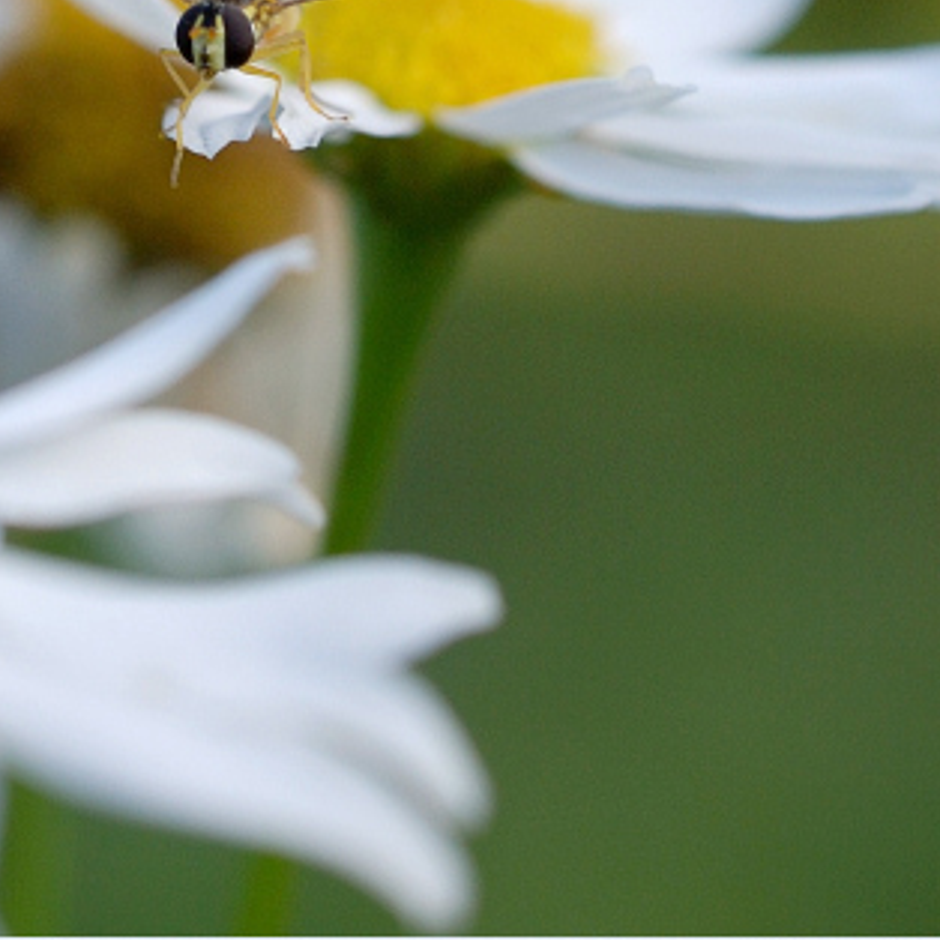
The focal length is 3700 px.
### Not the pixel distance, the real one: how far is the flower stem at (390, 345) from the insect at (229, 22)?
1.1 centimeters.

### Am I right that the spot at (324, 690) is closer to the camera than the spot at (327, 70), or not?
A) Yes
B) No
A

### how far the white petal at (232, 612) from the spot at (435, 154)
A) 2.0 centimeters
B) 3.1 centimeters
B

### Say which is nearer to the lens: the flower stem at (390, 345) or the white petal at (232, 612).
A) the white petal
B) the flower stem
A

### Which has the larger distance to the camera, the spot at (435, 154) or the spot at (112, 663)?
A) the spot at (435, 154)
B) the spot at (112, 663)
A

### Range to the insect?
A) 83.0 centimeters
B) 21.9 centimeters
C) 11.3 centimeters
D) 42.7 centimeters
C

